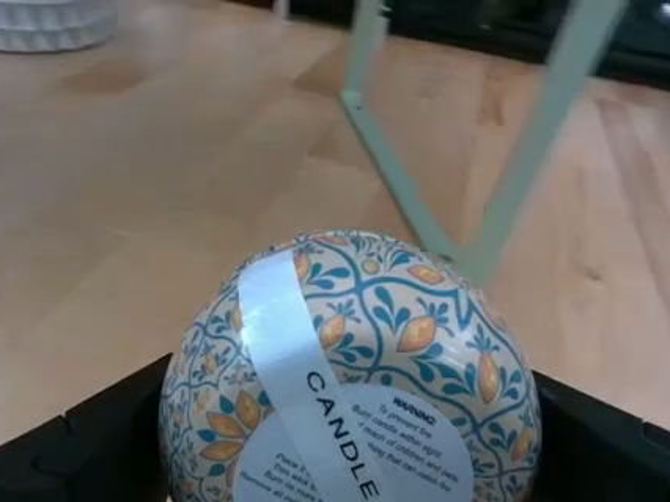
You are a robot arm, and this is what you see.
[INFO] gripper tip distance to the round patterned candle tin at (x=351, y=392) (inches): 1.5
